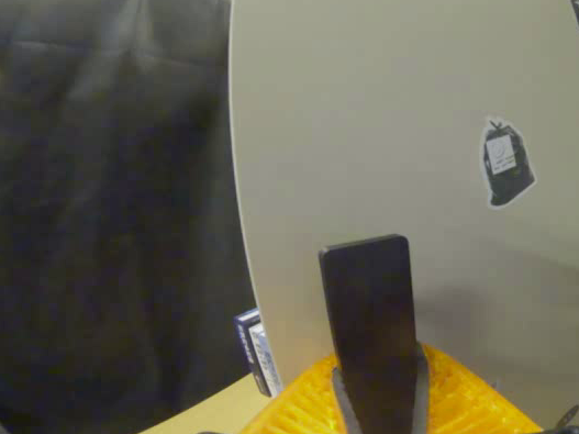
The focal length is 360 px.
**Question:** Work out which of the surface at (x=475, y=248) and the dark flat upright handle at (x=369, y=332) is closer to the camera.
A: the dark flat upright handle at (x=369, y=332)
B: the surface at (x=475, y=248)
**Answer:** A: the dark flat upright handle at (x=369, y=332)

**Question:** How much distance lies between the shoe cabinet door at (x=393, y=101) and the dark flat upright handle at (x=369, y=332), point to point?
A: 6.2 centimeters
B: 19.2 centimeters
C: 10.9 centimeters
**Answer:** C: 10.9 centimeters

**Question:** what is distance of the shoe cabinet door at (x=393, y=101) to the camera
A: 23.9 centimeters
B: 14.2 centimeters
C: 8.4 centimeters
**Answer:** B: 14.2 centimeters

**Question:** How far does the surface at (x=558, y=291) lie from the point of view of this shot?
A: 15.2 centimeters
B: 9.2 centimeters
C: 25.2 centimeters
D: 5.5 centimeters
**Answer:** A: 15.2 centimeters

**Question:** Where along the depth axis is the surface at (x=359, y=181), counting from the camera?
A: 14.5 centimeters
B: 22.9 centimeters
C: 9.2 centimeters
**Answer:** A: 14.5 centimeters

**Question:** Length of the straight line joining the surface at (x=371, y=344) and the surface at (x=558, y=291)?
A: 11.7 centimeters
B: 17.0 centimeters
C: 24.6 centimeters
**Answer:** A: 11.7 centimeters

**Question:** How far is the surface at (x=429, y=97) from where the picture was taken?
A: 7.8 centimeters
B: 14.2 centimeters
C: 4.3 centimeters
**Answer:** B: 14.2 centimeters

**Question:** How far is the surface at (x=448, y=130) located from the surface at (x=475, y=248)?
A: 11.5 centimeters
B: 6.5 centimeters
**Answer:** B: 6.5 centimeters

